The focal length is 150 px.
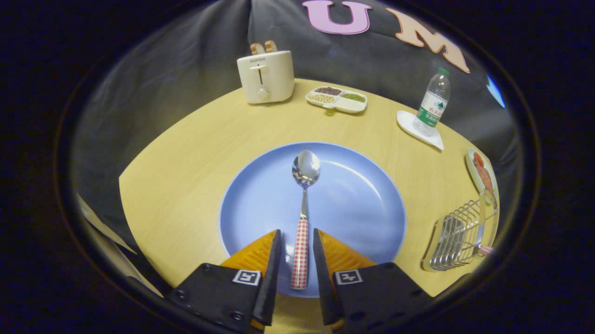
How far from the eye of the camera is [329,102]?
0.34 m

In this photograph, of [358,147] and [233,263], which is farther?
[358,147]

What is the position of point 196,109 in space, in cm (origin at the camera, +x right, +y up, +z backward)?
(-53.6, 37.8, -58.1)

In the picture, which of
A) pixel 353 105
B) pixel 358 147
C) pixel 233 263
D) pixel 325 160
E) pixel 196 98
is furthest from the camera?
pixel 196 98

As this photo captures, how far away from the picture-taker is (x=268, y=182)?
0.635 feet

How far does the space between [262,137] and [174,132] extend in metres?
0.32

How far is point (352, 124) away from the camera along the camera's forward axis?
30.1cm

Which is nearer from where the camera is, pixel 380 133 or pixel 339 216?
pixel 339 216

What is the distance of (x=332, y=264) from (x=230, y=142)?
281mm

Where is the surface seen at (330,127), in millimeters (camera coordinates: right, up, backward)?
(60, 106, -290)

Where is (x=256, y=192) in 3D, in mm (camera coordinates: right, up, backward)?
(-55, -28, -184)

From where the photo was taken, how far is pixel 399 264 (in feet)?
0.40

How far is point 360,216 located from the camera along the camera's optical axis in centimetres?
16.0

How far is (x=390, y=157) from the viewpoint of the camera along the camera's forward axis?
235mm

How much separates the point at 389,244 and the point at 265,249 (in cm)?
12.4

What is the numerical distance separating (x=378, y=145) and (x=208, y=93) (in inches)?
31.84

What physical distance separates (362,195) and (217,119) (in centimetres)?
38.8

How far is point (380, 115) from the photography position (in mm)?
333

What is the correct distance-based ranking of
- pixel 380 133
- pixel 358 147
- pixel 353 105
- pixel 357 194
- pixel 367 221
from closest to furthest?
1. pixel 367 221
2. pixel 357 194
3. pixel 358 147
4. pixel 380 133
5. pixel 353 105

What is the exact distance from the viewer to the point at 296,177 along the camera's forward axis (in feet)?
0.65

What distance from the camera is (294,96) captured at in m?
0.40

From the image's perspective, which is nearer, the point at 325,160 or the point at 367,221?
the point at 367,221

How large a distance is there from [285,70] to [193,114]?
13.67 inches
